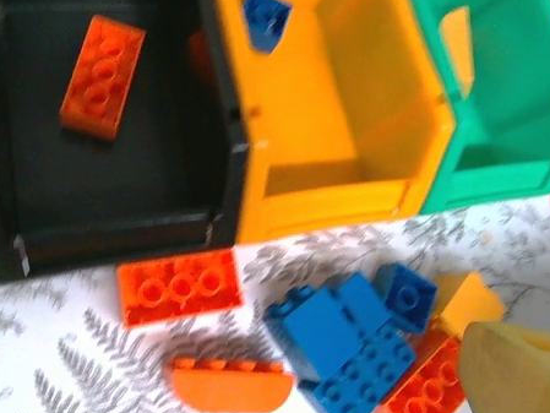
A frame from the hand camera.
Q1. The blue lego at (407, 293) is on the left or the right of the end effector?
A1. Right

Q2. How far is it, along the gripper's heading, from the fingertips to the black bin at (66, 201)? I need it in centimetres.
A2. 16.2 centimetres

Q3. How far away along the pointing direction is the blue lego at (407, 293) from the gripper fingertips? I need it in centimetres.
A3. 15.8 centimetres

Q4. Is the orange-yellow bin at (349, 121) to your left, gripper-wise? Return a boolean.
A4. False

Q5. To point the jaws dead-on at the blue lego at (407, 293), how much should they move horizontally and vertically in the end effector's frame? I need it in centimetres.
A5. 11.5 centimetres right, 12.0 centimetres down

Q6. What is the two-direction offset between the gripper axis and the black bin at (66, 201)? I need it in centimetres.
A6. 8.4 centimetres left, 5.9 centimetres down

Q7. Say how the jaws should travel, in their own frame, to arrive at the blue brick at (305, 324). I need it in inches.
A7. 1.8 inches right, 4.4 inches down, 4.8 inches forward

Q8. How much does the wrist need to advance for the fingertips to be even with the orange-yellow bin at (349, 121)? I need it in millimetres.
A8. 244 millimetres

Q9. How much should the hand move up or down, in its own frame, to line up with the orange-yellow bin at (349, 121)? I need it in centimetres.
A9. 4.1 centimetres down

